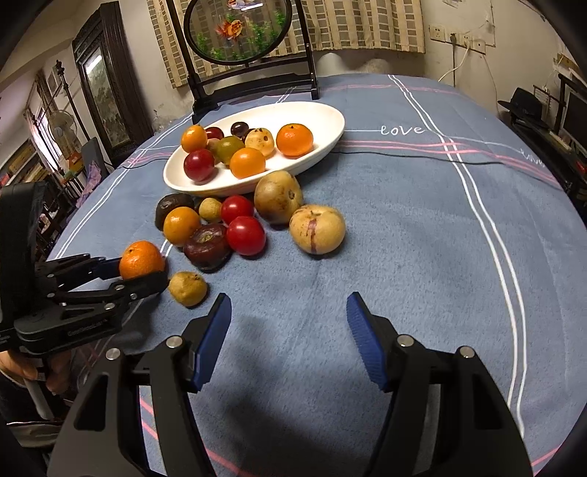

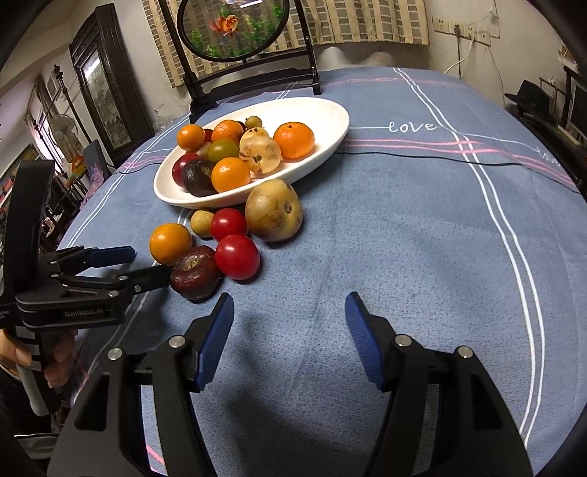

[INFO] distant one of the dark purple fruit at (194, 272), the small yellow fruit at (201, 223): the small yellow fruit
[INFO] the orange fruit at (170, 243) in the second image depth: 16 cm
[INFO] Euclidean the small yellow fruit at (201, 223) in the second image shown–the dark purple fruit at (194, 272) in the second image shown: 5 cm
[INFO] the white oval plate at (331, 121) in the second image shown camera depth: 25 cm
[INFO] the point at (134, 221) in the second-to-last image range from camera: 26 cm
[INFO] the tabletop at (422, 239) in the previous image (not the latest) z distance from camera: 15 cm
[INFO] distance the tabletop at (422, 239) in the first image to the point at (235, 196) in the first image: 16 cm
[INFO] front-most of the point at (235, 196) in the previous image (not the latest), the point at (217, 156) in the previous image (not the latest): the point at (235, 196) in the previous image (not the latest)
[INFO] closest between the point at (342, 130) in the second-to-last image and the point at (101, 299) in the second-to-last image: the point at (101, 299) in the second-to-last image
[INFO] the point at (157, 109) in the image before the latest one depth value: 126 cm
